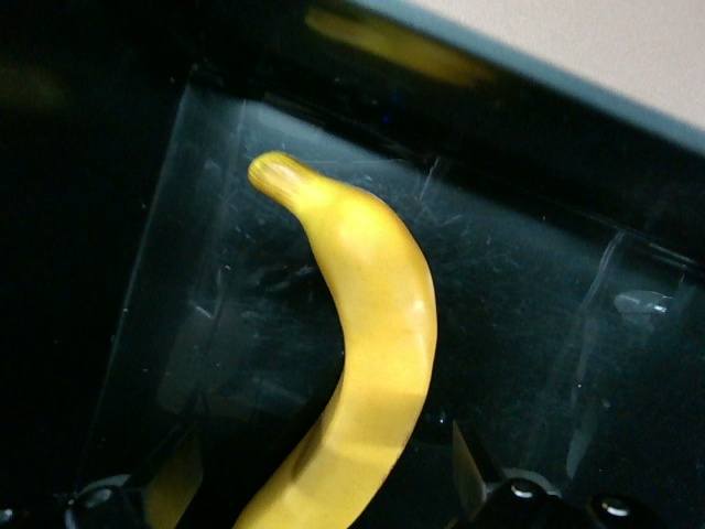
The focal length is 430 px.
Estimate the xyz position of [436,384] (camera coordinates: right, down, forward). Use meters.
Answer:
(0.037, 0.053, 0.195)

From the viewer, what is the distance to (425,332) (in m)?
0.155

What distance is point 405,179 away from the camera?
17.5cm

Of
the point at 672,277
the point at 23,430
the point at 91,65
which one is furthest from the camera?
the point at 672,277

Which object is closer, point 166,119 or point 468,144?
point 468,144

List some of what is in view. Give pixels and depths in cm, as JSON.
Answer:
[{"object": "banana", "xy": [369, 331], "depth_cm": 15.2}, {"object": "tray floor", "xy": [529, 298], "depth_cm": 18.6}]

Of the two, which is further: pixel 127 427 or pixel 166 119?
pixel 127 427

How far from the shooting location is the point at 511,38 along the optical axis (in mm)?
165

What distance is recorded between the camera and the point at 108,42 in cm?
12.4

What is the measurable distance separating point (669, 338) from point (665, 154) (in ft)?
0.478

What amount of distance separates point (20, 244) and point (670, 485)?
0.288m

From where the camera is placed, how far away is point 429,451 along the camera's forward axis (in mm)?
203

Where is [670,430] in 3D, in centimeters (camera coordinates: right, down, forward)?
(14.9, 7.7, 20.1)

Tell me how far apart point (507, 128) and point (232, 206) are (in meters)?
0.114

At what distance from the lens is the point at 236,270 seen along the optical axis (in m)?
0.184

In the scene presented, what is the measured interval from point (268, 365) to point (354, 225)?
0.275 ft

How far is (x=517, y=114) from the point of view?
0.307ft

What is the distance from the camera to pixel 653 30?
16.5 cm
